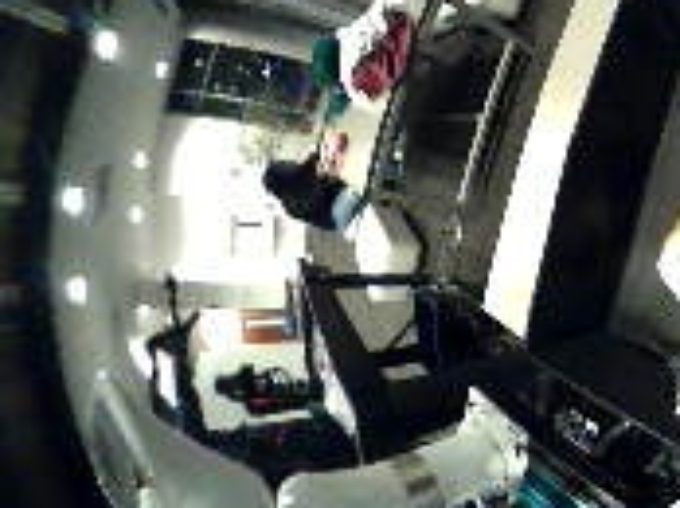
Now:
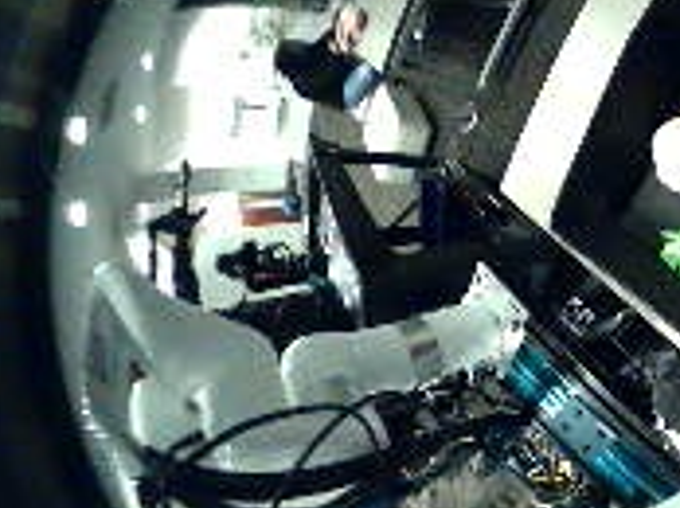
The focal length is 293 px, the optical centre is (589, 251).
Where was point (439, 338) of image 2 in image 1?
[436, 473]
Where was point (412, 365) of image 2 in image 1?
[410, 504]
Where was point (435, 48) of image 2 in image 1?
[414, 167]
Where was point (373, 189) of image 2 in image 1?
[365, 312]
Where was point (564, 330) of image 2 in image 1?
[570, 449]
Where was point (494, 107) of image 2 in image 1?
[476, 218]
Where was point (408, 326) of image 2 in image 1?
[403, 461]
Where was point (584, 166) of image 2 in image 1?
[550, 280]
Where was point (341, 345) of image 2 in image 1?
[337, 484]
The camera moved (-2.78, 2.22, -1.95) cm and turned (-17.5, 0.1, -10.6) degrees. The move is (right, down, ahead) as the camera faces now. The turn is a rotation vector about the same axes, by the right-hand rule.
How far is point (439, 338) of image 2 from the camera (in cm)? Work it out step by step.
Same point in image 1: (436, 473)
Lens distortion: too large to triangulate
Depth by eye ≈ 37.9 cm
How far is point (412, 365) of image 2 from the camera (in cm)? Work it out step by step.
Same point in image 1: (410, 504)
Lens distortion: too large to triangulate
Depth by eye ≈ 33.4 cm
